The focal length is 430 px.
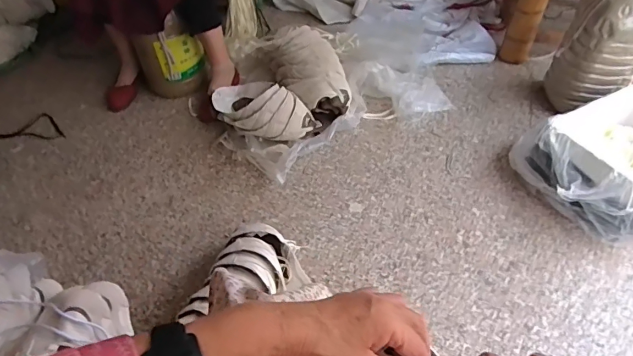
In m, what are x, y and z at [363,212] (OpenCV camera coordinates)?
(0.112, 0.083, 1.035)

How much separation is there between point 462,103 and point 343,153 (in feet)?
1.384

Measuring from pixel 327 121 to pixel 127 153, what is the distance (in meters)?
0.552

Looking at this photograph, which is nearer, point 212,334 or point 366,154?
point 212,334

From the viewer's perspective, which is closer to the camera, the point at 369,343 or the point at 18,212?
the point at 369,343

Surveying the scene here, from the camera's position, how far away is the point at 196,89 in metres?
1.317

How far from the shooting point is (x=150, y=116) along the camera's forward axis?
1.259 m

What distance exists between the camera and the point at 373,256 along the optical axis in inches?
37.52

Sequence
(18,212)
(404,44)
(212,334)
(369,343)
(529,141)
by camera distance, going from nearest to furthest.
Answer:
1. (212,334)
2. (369,343)
3. (18,212)
4. (529,141)
5. (404,44)

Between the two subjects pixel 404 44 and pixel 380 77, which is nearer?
pixel 380 77

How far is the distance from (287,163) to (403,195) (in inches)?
11.67

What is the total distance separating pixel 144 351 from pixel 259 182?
0.833 metres

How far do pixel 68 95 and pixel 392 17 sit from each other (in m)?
1.125

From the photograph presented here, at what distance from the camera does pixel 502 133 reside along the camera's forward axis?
1216 millimetres

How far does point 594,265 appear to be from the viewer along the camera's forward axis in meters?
0.936

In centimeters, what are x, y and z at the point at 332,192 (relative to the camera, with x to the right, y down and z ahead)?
(4.0, 3.6, 107.2)

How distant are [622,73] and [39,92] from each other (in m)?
1.650

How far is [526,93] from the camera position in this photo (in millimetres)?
1353

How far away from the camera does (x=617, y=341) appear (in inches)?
32.43

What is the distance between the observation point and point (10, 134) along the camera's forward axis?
1166 mm

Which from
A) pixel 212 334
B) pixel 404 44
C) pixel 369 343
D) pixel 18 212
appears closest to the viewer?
pixel 212 334

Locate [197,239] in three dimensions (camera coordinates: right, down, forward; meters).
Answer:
(-0.270, 0.139, 0.972)

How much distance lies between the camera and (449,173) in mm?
1112
